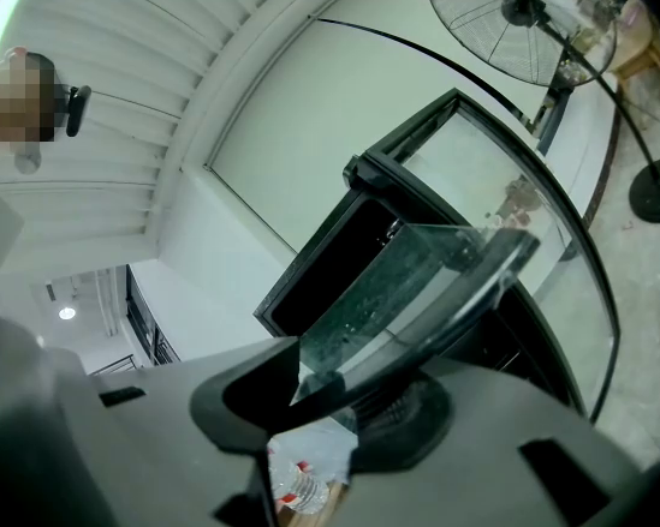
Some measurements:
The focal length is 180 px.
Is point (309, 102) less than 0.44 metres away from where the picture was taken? No
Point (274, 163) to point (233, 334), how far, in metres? A straight line from point (274, 163) to point (233, 334) would be 1.441 metres long.
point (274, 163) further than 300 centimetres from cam No
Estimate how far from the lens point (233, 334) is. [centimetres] Measured from the camera, point (233, 334) is 141.4 centimetres away.
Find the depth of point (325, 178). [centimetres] Seen from the camera, point (325, 178) lies at a depth of 108.1 centimetres.
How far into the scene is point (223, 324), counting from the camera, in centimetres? From the lens, point (223, 324) is about 143.9 centimetres away.
